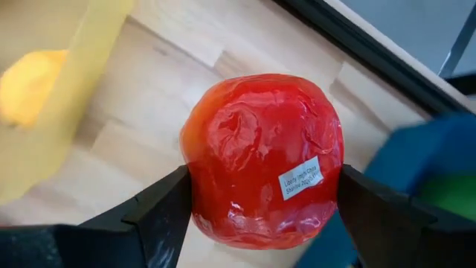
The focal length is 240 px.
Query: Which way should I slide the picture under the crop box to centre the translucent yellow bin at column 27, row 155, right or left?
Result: right
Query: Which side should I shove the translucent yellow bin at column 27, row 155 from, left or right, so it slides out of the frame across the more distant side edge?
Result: left
